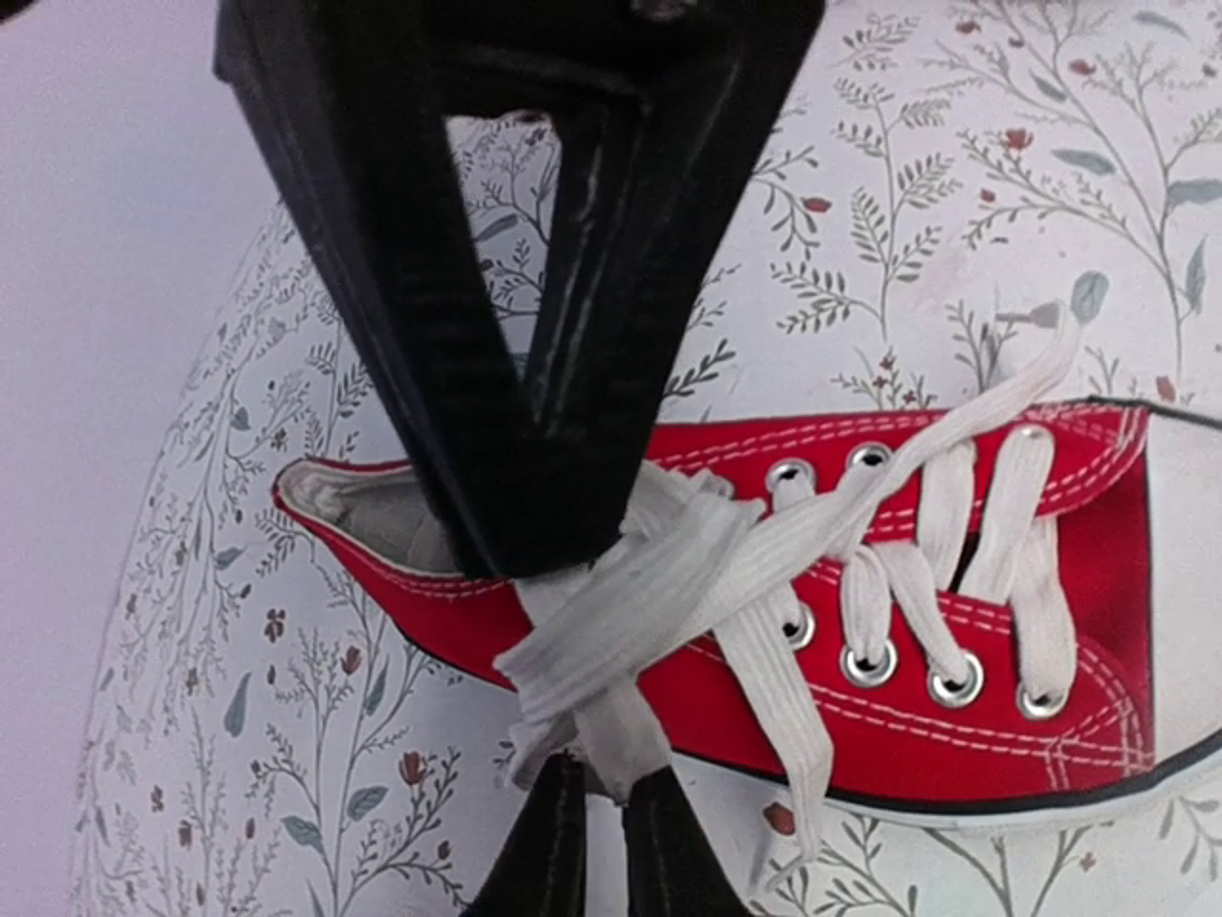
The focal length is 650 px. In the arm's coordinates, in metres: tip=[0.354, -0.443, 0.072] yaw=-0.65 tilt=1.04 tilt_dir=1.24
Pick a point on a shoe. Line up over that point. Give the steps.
Shoe: pixel (1033, 535)
Going straight down, the gripper lands at: (738, 775)
Gap right in the image ≈ 0.074 m
Gap up in the image ≈ 0.033 m
Image right, in the arm's axes = (cos(yaw), sin(yaw)) = (cos(-0.65), sin(-0.65)) = (0.796, -0.605)
Image up, in the arm's axes = (-sin(yaw), cos(yaw)) = (0.605, 0.796)
Move = gap right × image right + gap up × image up = 0.074 × (0.796, -0.605) + 0.033 × (0.605, 0.796) = (0.079, -0.019) m
Goal = tip + move = (0.354, -0.443) + (0.079, -0.019) = (0.433, -0.462) m
Length of the move = √(0.079² + (-0.019)²) = 0.081 m
Already lined up (within 0.02 m)? 0.081 ≥ 0.02, so no
